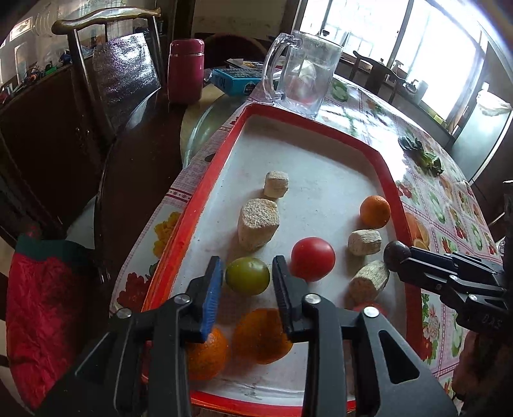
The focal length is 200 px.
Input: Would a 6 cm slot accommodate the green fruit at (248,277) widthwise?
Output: yep
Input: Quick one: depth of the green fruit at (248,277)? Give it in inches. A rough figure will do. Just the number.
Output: 4
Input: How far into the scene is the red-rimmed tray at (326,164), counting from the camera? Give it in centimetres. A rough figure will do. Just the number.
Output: 23
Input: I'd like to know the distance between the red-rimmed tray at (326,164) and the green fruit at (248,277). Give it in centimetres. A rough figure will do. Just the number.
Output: 18
